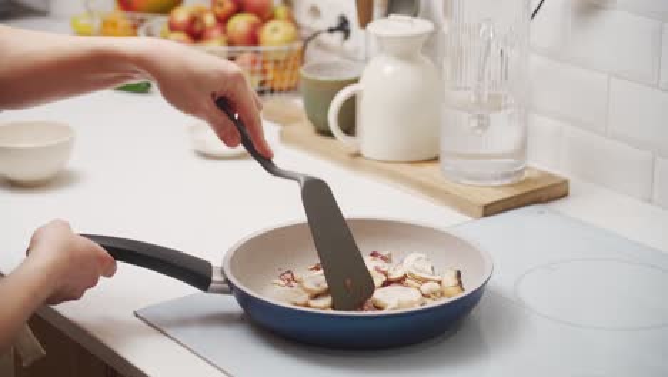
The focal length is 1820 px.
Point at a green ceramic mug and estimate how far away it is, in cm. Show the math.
Location: (326, 92)
Opposite edges: (329, 62), (329, 134)
Apparent span = 134 - 62 = 72 px
Actual span: about 10.3 cm
Distance from the camera = focal length * actual span / apparent span = 1820 * 10.3 / 72 = 260.4 cm
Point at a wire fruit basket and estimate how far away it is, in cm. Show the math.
Location: (249, 59)
Opposite edges: (140, 26), (299, 74)
Apparent span = sqrt((299 - 140)^2 + (74 - 26)^2) = 166 px
Actual span: about 25.5 cm
Distance from the camera = focal length * actual span / apparent span = 1820 * 25.5 / 166 = 279.6 cm
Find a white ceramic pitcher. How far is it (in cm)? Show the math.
Location: (394, 96)
Opposite edges: (386, 160), (406, 16)
Apparent span = sqrt((406 - 386)^2 + (160 - 16)^2) = 145 px
Actual span: about 19.5 cm
Distance from the camera = focal length * actual span / apparent span = 1820 * 19.5 / 145 = 244.8 cm
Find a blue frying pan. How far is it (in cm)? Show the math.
Location: (299, 256)
Opposite edges: (87, 236), (481, 293)
Apparent span = sqrt((481 - 87)^2 + (293 - 236)^2) = 398 px
Actual span: about 44.5 cm
Distance from the camera = focal length * actual span / apparent span = 1820 * 44.5 / 398 = 203.5 cm
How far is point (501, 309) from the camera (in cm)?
205.5
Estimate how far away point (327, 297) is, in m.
2.03
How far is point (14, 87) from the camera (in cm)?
221.3
